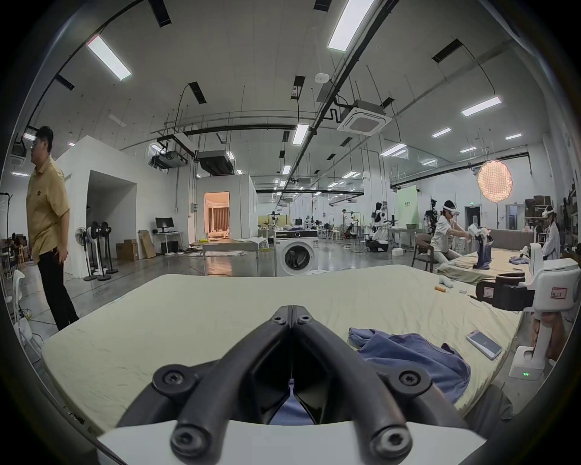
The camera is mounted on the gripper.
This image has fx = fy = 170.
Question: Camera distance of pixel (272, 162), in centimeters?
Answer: Close to 920.7 centimeters.

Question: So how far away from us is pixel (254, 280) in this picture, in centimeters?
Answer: Roughly 110.9 centimeters.

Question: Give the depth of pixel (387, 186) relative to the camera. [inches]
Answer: About 273.0 inches.

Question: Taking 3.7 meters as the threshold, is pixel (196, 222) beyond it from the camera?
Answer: yep

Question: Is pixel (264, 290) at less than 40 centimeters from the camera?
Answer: nope

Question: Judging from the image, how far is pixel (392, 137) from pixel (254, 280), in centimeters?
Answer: Just about 951.5 centimeters.

